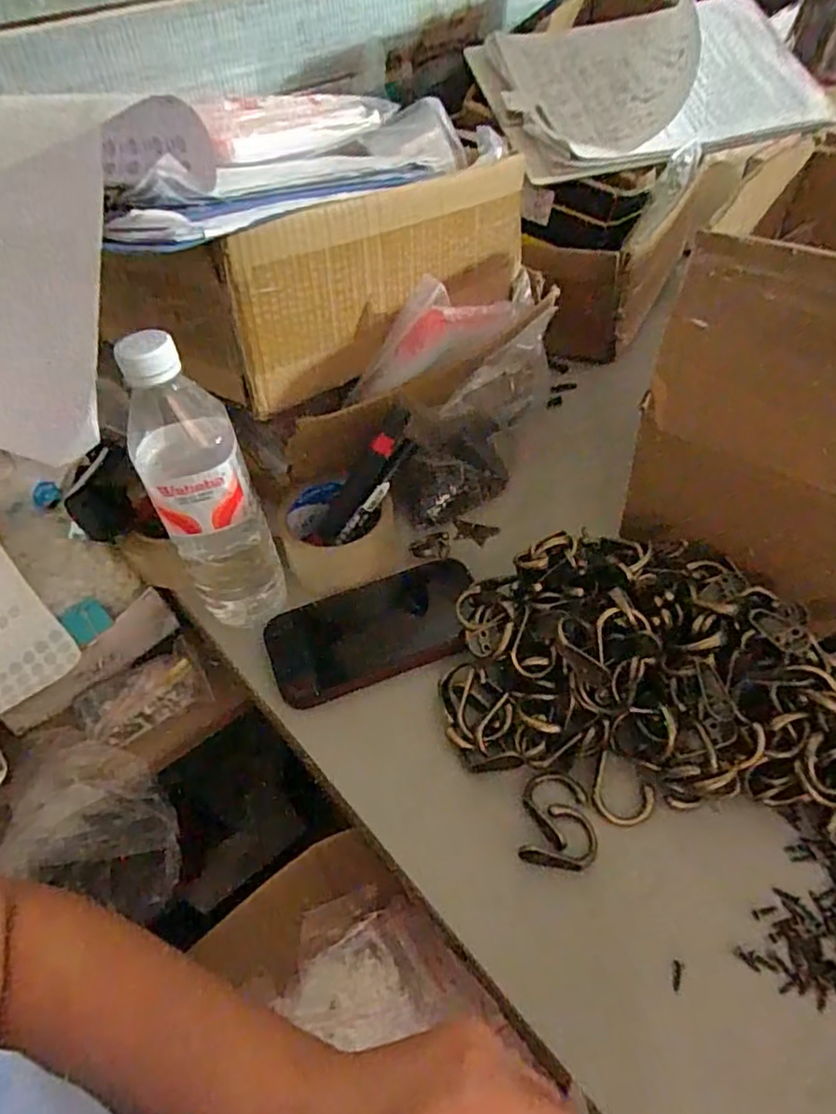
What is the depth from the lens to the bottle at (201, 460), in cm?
43.5
